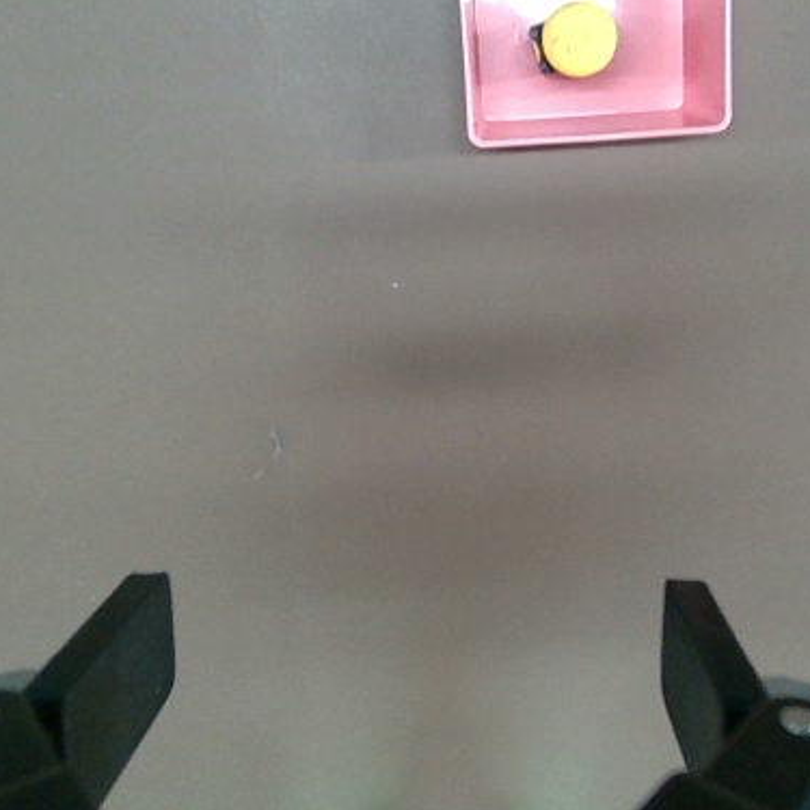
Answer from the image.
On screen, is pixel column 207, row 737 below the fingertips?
Yes.
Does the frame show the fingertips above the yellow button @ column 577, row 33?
No.
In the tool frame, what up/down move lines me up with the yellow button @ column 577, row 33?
16.3 centimetres up.
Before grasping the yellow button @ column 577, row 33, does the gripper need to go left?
No.
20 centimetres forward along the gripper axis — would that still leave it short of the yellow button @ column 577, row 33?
Yes.
